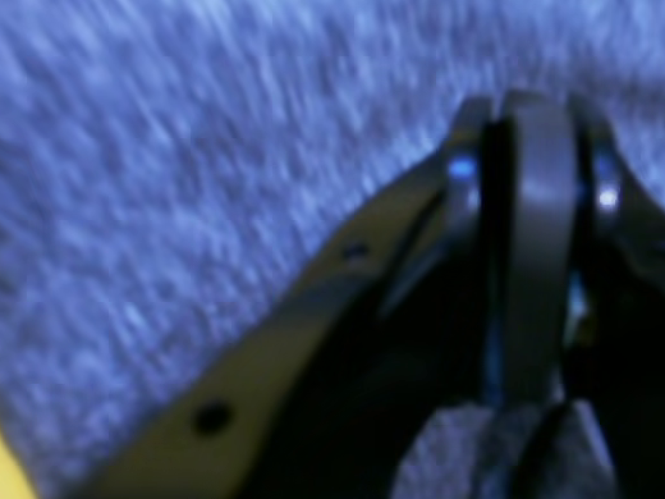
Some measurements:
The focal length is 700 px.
Report the depth value at the spot at pixel (307, 173). Measure in cm.
Looks like 11 cm.

For this image, determine the depth of the spot at pixel (100, 292). Measure in cm.
The spot at pixel (100, 292) sits about 10 cm away.

how far away is the spot at pixel (556, 170) from the camera in this shot
Measure in cm.
Around 9 cm.

Camera-to-spot at pixel (49, 250) range? Measure in cm.
Somewhere near 10 cm.

Depth reading at the spot at pixel (28, 305)? Measure in cm.
10 cm or so.

depth from camera for the spot at pixel (275, 81)
Measure in cm.
Around 10 cm.

